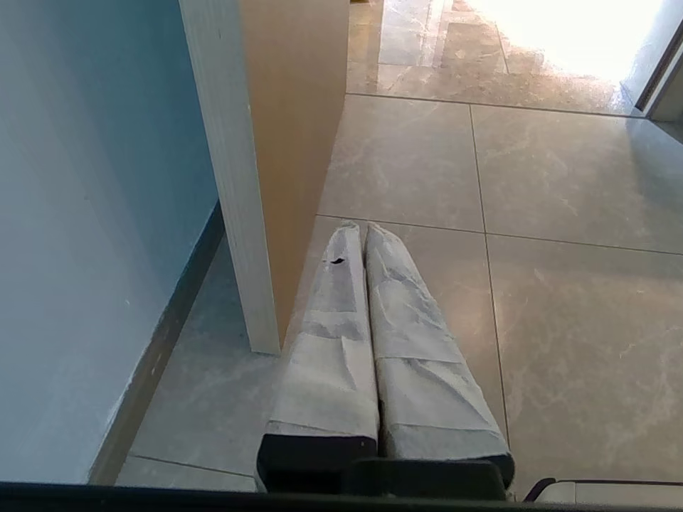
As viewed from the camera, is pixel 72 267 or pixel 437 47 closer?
pixel 72 267

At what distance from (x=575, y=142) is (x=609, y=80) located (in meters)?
0.486

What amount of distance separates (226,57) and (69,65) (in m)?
0.204

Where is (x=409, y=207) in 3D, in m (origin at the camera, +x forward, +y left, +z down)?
(1.170, -0.167, -0.121)

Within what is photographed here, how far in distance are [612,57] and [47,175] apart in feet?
6.666

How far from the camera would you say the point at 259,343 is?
2.707 ft

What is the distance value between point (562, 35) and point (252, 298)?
192.0 cm

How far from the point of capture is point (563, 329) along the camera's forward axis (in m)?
0.931

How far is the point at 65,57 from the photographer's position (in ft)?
1.651

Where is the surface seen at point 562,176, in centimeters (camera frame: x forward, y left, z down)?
(129.0, -59.9, -21.7)

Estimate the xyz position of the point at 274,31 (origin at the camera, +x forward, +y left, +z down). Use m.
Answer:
(0.547, 0.081, -0.266)

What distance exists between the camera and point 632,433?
2.587 feet

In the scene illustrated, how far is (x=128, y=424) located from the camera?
71.8 centimetres

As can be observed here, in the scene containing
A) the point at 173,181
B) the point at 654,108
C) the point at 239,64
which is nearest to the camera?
the point at 239,64

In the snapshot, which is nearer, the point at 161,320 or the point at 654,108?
the point at 161,320

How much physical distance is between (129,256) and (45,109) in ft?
0.870

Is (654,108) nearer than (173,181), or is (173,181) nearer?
(173,181)

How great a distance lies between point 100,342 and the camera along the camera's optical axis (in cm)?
63.7

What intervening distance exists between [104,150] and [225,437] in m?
0.481

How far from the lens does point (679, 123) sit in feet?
4.934

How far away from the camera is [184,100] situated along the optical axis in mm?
823

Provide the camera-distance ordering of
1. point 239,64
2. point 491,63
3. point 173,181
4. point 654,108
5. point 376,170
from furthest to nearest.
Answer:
point 491,63
point 654,108
point 376,170
point 173,181
point 239,64

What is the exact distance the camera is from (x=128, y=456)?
717 millimetres
